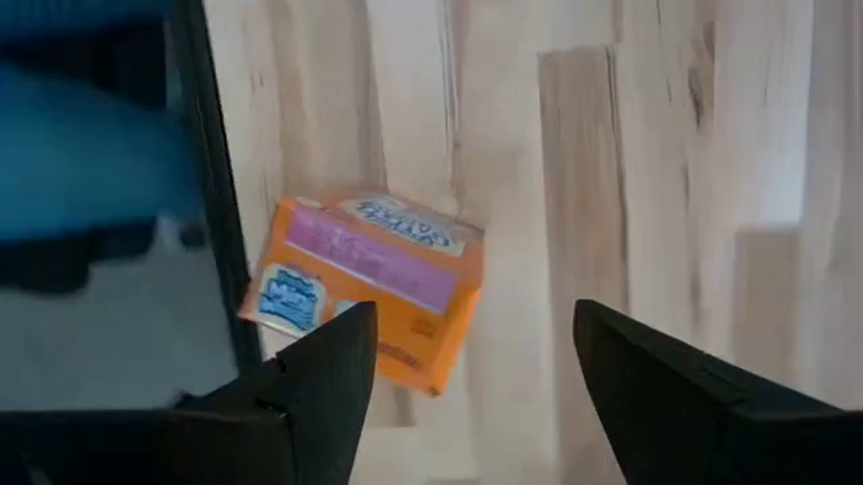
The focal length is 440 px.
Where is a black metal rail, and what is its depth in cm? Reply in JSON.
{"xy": [217, 202], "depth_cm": 27.2}
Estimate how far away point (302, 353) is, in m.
0.076
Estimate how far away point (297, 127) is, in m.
0.256
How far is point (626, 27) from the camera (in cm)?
22.4
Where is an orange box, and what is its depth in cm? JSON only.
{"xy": [366, 288], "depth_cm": 13.5}
